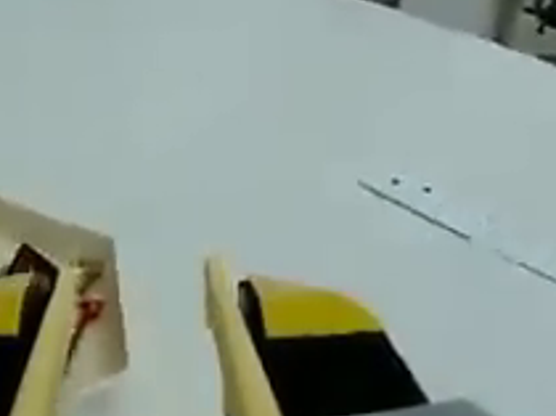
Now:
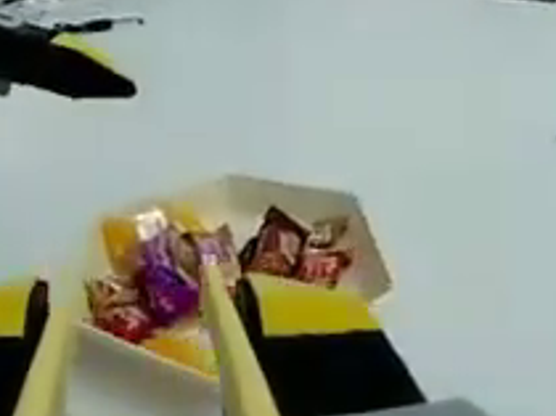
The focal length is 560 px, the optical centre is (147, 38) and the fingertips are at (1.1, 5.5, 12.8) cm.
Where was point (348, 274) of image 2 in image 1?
[93, 330]
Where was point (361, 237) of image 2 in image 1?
[110, 290]
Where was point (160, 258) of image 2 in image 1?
out of view
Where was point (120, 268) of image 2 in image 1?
out of view
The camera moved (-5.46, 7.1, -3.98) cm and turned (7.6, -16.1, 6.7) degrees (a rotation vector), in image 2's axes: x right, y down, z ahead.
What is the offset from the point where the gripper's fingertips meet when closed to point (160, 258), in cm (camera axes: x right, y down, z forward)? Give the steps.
In image 1: out of view, so can't triangulate
Depth by eye: about 34.3 cm
Right of the camera: about 0.8 cm
Down from the camera: about 14.3 cm
From the fingertips = (right, down, depth) - fingertips = (0.8, 14.3, 34.3) - (1.1, 5.5, 12.8) = (-0.3, 8.8, 21.5) cm
Between the fingers? no
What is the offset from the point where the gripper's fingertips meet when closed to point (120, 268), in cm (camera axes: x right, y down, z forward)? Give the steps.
In image 1: out of view, so can't triangulate
Depth by eye: about 36.6 cm
Right of the camera: about -1.9 cm
Down from the camera: about 16.1 cm
From the fingertips = (right, down, depth) - fingertips = (-1.9, 16.1, 36.6) - (1.1, 5.5, 12.8) = (-3.0, 10.6, 23.8) cm
Between the fingers? no
